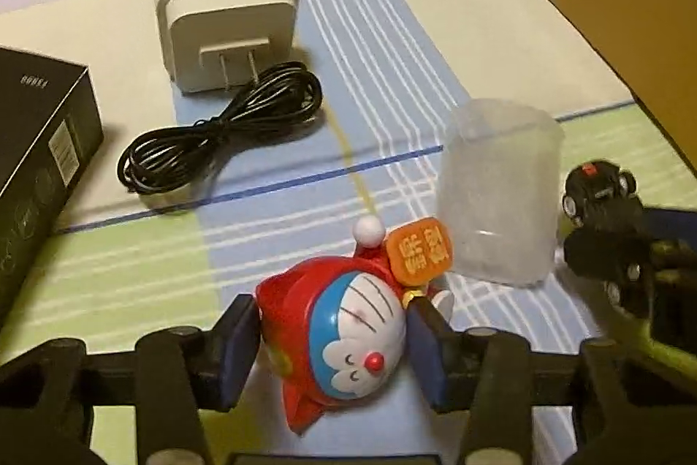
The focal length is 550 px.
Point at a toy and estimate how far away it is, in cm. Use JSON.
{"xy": [332, 314], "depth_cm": 14.2}
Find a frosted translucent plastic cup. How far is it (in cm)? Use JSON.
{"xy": [497, 195], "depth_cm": 21.6}
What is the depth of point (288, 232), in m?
0.216
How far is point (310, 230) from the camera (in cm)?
21.7
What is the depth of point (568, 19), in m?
0.338
